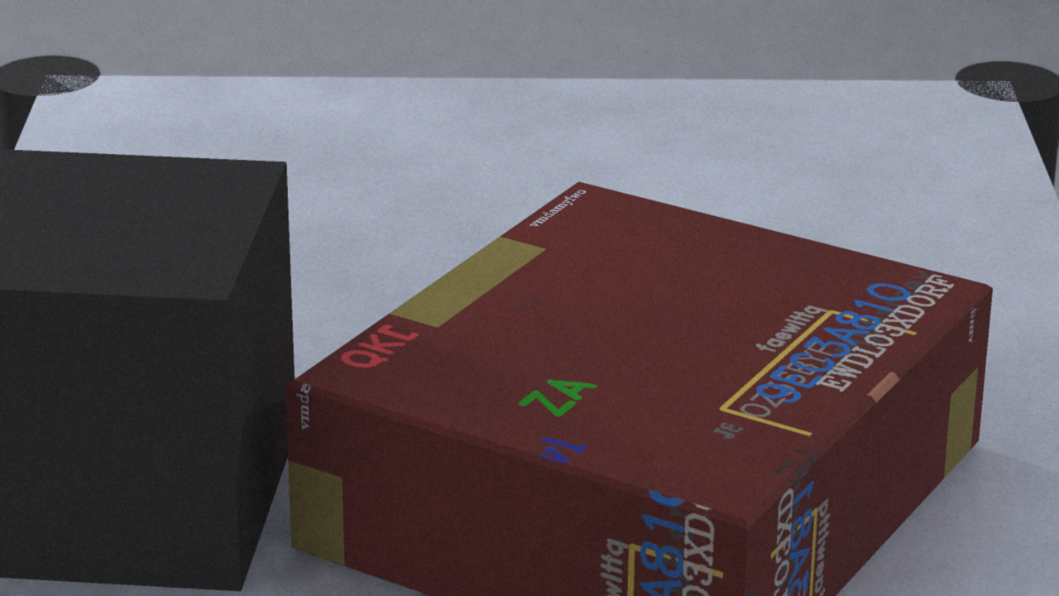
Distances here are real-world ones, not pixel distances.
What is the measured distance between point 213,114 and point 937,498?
18.9 cm

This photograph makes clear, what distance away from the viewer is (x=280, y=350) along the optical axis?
1.322 ft

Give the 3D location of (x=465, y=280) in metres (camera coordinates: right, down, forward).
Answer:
(-0.010, -0.003, 0.406)

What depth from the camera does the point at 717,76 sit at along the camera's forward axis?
3.378m

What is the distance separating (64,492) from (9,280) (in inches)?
1.24

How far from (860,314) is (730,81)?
0.160 meters

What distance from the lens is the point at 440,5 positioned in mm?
3595

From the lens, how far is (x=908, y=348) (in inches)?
15.24

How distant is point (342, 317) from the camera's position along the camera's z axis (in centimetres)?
45.5

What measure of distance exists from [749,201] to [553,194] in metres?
0.036

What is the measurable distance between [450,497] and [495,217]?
0.422ft

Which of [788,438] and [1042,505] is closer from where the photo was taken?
[788,438]

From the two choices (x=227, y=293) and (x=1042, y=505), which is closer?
(x=227, y=293)

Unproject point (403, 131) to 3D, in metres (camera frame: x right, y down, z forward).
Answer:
(-0.024, -0.032, 0.526)

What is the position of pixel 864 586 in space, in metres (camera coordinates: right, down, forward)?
(0.047, 0.040, 0.383)

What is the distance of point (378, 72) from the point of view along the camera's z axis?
3.384m

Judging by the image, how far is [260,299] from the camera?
38.4 centimetres

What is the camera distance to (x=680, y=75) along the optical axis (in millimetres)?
3380

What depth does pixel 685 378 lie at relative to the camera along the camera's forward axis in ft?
1.242

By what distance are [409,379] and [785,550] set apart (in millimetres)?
58

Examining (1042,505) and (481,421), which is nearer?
(481,421)
